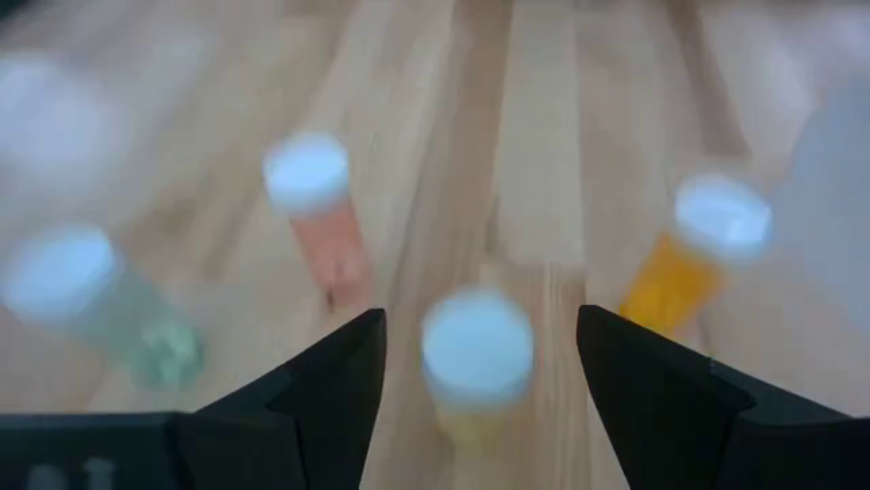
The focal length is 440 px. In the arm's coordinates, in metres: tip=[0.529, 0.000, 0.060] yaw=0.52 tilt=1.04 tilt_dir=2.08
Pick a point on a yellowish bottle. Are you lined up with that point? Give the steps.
Yellowish bottle: pixel (475, 357)
Going straight down, the gripper lands at: (479, 326)
Error right in the picture ~ -0.002 m
Error up in the picture ~ -0.010 m
Picture right, in the arm's axes = (cos(yaw), sin(yaw)) = (cos(0.52), sin(0.52)) = (0.868, 0.497)
Picture up, in the arm's axes = (-sin(yaw), cos(yaw)) = (-0.497, 0.868)
Move = error right * picture right + error up * picture up = -0.002 * (0.868, 0.497) + (-0.010) * (-0.497, 0.868) = (0.003, -0.010) m
Goal = tip + move = (0.529, 0.000) + (0.003, -0.010) = (0.532, -0.010) m
Distance to move = sqrt(0.003**2 + (-0.010)**2) = 0.010 m
Lined up (within 0.02 m)? 0.010 < 0.02, so yes
